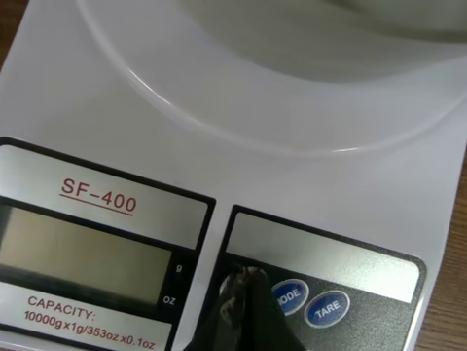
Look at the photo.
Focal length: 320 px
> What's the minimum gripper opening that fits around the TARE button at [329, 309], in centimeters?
1.1 centimeters
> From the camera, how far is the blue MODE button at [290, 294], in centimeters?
10.3 centimeters
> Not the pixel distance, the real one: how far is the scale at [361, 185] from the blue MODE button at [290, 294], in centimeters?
4.3 centimeters
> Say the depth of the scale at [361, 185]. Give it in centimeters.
10.5 centimeters
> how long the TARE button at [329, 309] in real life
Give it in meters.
0.016 meters
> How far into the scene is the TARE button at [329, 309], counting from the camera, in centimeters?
10.4 centimeters
